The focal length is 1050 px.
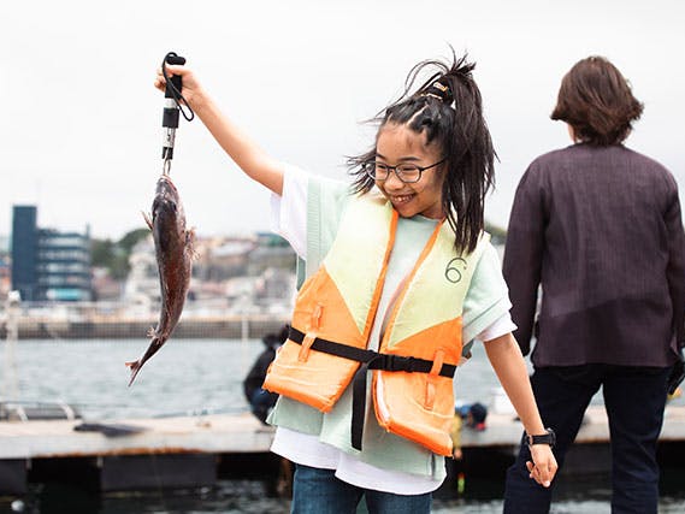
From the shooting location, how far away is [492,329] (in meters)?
2.86

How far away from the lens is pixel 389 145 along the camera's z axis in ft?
9.01

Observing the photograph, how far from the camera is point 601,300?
3810mm

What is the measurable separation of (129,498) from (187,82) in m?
5.83

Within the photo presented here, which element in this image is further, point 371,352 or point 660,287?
point 660,287

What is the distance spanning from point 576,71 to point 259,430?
5223 mm

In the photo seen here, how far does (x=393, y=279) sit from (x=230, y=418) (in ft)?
22.5

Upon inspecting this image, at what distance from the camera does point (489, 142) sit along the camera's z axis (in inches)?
113

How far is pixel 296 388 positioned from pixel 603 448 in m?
6.98

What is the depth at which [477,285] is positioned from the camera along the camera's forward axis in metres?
2.87

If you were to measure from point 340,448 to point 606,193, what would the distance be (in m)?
1.69

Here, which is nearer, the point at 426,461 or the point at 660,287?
the point at 426,461

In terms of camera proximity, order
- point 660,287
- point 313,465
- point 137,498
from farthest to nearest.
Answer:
point 137,498, point 660,287, point 313,465

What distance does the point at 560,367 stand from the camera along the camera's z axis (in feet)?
12.5

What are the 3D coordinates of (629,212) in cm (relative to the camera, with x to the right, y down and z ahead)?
(104, -16, 383)

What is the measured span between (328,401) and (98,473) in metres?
6.04

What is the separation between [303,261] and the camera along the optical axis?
293cm

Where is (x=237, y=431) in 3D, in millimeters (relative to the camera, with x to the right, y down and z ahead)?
(-840, 1399, 8402)

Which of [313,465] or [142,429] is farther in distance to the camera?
[142,429]

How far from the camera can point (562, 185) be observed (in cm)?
386

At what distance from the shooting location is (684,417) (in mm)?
9446

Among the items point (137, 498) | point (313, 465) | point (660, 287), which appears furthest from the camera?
point (137, 498)

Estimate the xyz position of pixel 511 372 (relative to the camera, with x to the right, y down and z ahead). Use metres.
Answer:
(0.47, 0.32, 2.91)
